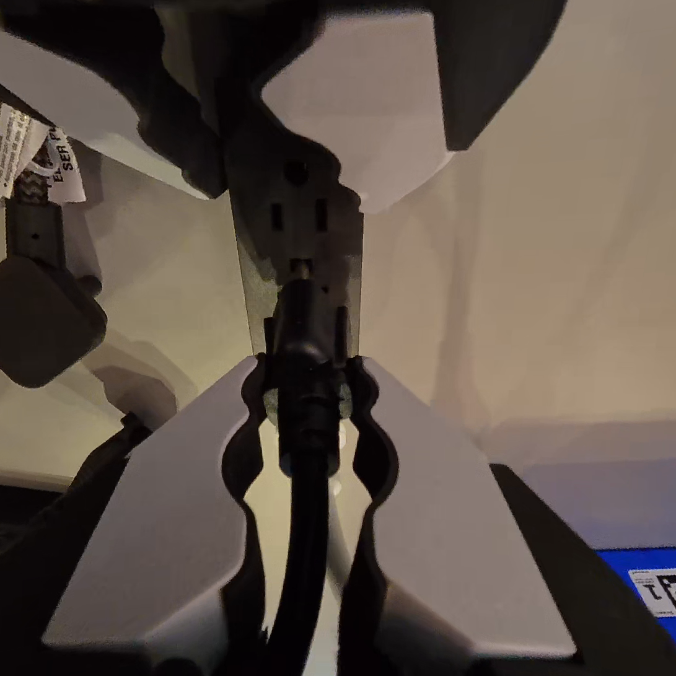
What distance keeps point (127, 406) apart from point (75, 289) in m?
0.088

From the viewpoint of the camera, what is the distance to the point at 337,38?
0.225 ft

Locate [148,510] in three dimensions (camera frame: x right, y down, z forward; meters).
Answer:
(-0.031, 0.029, 0.077)

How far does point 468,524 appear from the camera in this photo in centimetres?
7.8

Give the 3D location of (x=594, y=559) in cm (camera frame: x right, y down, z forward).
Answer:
(3.8, 3.4, 7.4)

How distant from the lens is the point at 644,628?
0.209 feet

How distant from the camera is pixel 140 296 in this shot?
0.623ft

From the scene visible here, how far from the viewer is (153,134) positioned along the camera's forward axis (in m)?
0.109

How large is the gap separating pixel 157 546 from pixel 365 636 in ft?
0.126

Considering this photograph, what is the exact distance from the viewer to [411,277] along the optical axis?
0.638ft

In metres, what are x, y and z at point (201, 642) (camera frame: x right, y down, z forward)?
(-0.019, 0.042, 0.062)

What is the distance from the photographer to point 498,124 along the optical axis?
16.6 cm

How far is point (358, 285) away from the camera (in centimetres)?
16.3

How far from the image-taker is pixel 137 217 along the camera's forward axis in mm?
173
